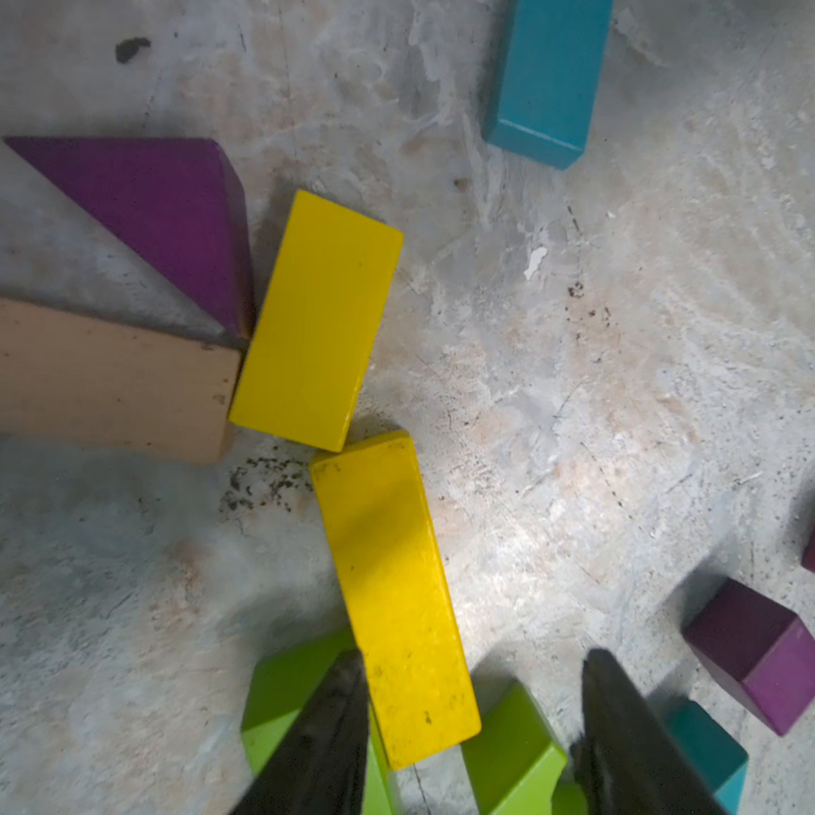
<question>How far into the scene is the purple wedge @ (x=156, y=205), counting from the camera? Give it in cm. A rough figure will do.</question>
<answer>11 centimeters.</answer>
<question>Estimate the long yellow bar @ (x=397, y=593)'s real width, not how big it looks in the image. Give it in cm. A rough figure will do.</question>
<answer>3 centimeters.</answer>
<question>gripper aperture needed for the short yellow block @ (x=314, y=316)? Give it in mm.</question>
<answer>30 millimeters.</answer>
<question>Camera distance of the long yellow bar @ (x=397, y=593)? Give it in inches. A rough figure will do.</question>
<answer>6 inches.</answer>
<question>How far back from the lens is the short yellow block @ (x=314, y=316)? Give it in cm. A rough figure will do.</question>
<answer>13 centimeters.</answer>
